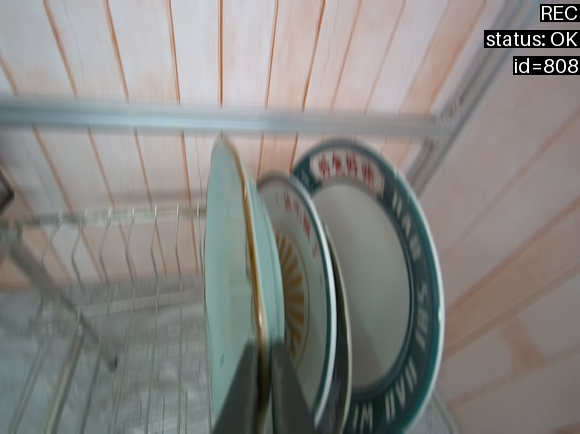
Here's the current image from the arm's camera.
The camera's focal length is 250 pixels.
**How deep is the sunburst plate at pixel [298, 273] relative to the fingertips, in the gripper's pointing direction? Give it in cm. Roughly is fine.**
6 centimetres

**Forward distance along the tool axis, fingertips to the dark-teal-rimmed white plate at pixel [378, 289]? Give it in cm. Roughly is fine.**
5 centimetres

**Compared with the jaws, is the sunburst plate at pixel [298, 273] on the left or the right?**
right

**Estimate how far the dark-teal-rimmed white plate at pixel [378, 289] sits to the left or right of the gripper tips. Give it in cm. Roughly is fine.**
right 7 centimetres

